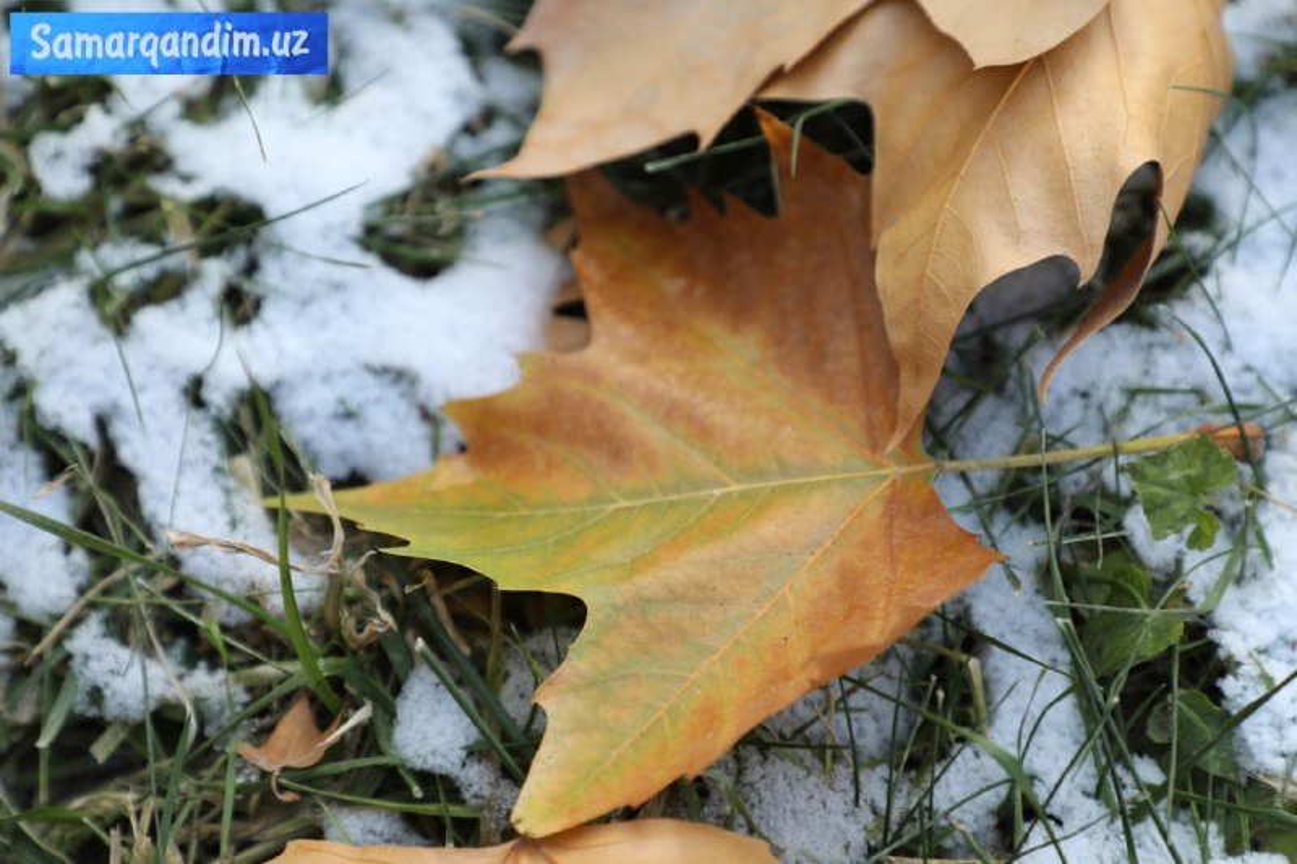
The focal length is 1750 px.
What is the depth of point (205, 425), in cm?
39.7
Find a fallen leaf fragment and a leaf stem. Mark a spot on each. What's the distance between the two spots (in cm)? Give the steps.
Fallen leaf fragment: pixel (696, 487), depth ≈ 36.1 cm
Leaf stem: pixel (1069, 454), depth ≈ 36.9 cm
Gap across the image ≈ 7.9 cm
Depth gap = 36.9 - 36.1 = 0.8 cm
Straight-line distance = sqrt(gap across the image^2 + depth gap^2) = sqrt(7.9^2 + 0.8^2) = 7.9 cm
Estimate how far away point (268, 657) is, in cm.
38.7
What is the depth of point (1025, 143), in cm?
34.6
